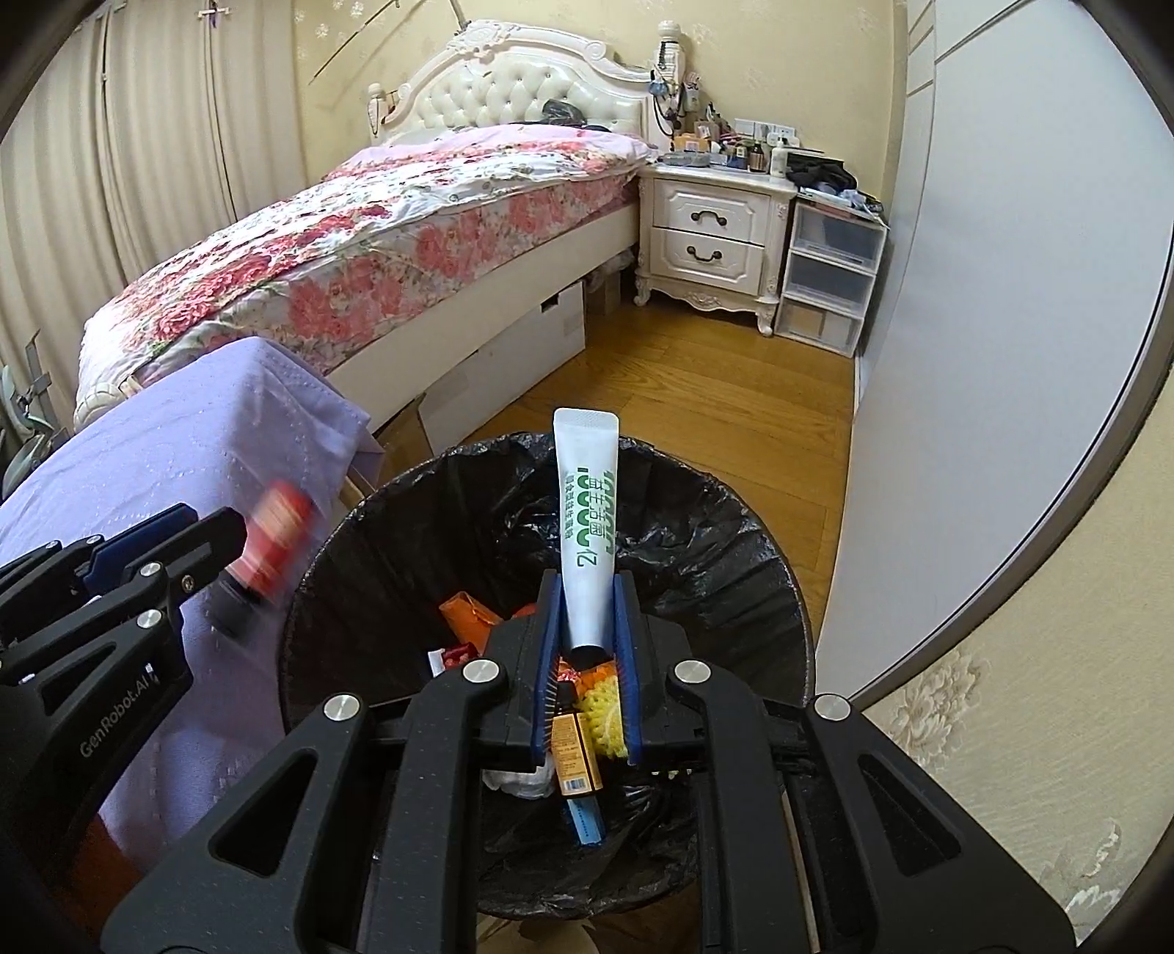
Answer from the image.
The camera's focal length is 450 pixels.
Of the white nightstand near (711, 227) and the black-lined trash bin, the more distant from the viewpoint is the white nightstand.
Seen from the camera, the white tube lies at a depth of 16 cm.
